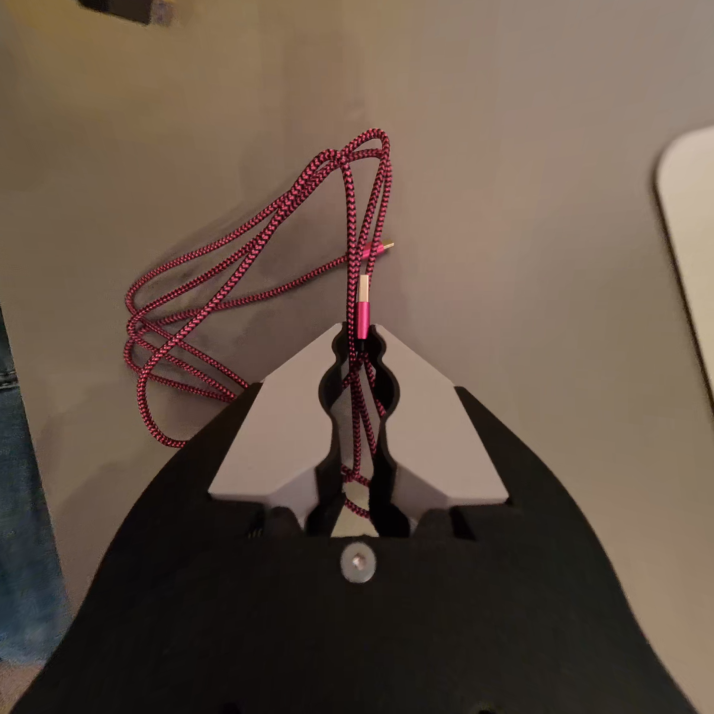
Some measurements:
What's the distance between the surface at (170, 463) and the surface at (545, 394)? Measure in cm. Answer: Estimated: 19.9 cm.
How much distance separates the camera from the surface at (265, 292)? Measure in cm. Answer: It's 18.0 cm away.
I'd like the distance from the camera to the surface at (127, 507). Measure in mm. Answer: Maybe 181 mm.
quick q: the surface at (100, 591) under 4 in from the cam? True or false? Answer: true
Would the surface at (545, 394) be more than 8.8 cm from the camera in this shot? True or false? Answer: true
